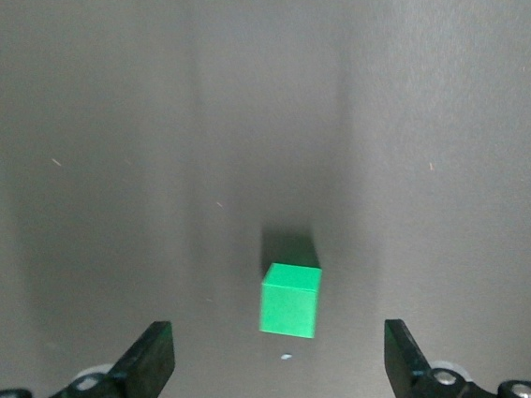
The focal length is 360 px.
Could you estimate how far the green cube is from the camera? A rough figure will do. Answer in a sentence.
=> The range from the camera to the green cube is 227 millimetres.
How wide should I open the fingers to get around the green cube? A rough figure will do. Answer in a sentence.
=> To fit around the green cube, the fingers should spread 34 millimetres.
